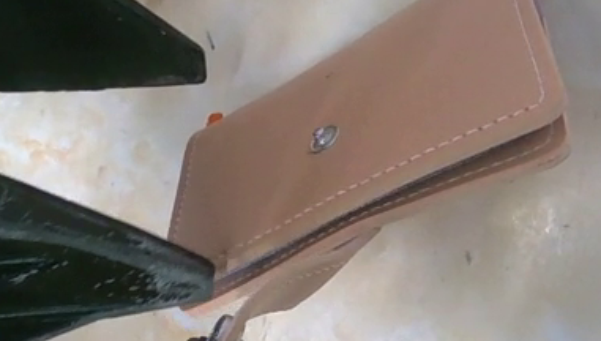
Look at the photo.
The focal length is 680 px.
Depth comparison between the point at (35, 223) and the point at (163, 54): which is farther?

The point at (163, 54)

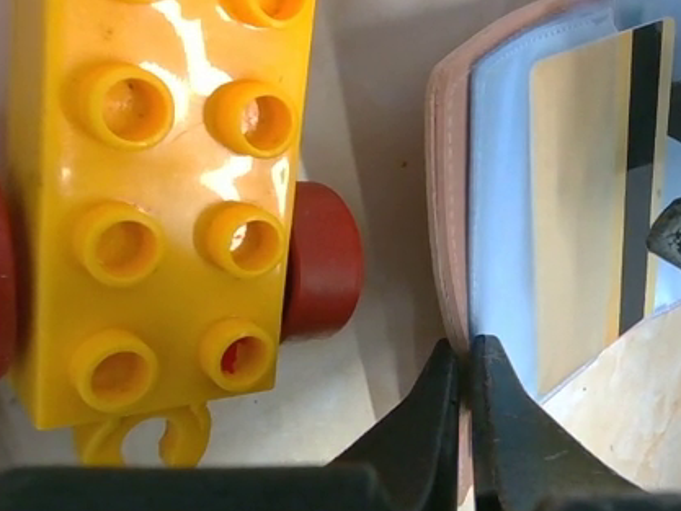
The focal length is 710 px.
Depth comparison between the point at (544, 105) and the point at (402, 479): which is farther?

The point at (544, 105)

